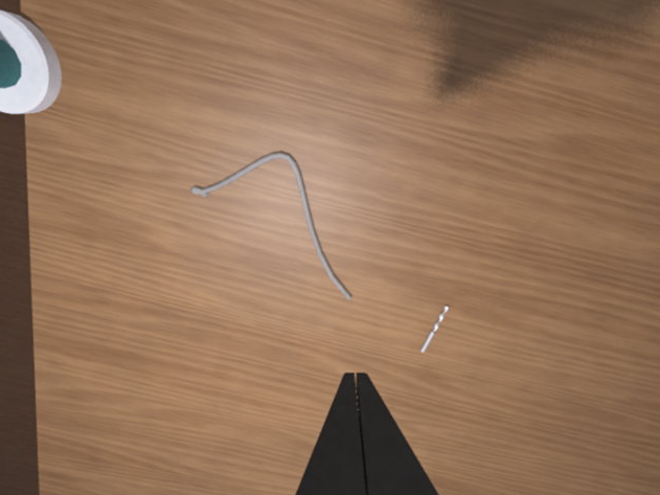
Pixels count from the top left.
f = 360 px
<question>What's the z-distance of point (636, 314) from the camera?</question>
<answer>Depth: 0.44 m.</answer>
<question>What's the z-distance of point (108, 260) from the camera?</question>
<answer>Depth: 0.43 m.</answer>
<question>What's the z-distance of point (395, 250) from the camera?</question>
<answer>Depth: 0.42 m.</answer>
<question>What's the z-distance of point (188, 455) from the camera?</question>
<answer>Depth: 0.55 m.</answer>
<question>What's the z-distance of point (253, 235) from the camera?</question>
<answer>Depth: 0.42 m.</answer>
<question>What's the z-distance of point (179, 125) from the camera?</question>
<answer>Depth: 0.37 m.</answer>
